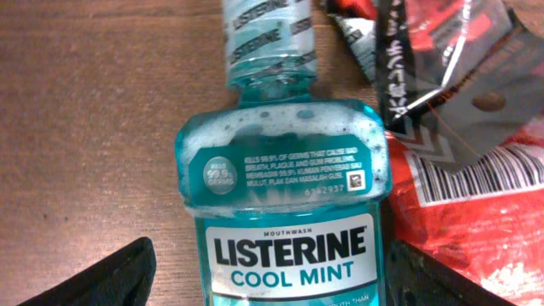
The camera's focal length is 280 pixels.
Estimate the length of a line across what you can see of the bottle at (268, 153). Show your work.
Real size ≈ 6.9 cm
Opposite edges: (175, 153), (387, 153)
Apparent size = 387 - 175 = 212 px
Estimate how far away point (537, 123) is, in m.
0.095
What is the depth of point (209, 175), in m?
0.085
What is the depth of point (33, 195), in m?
0.128
